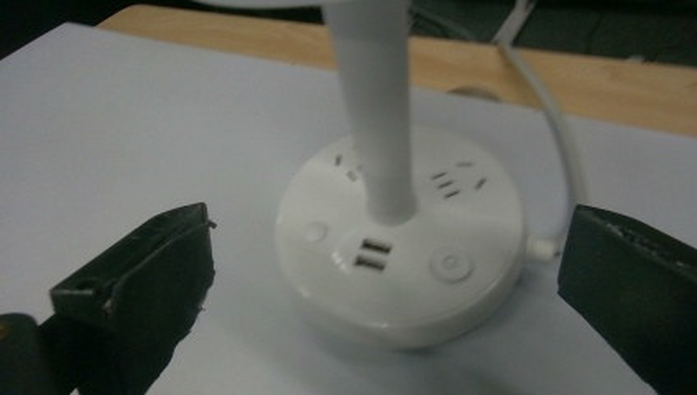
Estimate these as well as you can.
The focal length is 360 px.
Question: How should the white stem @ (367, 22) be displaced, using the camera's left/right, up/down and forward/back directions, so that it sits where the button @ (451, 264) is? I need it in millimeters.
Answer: right 37 mm, down 73 mm, forward 52 mm

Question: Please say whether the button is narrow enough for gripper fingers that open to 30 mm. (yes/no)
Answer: yes

